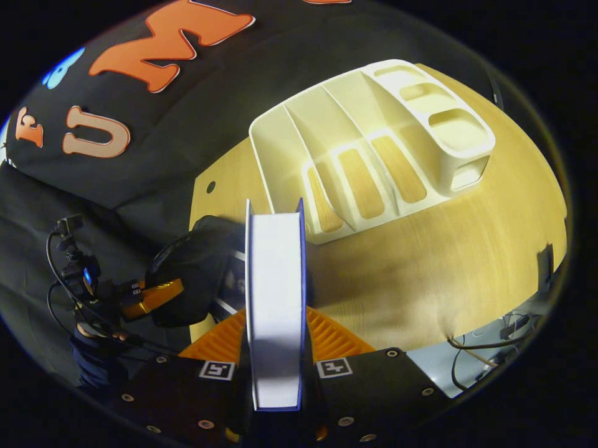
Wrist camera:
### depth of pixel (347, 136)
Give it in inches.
15.3 inches

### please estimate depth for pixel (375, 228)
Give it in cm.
33.6 centimeters

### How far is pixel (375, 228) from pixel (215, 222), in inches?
15.4 inches

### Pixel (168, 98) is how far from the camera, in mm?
363 millimeters

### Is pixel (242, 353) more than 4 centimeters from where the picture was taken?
Yep

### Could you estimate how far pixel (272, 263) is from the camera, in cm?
12.5 centimeters

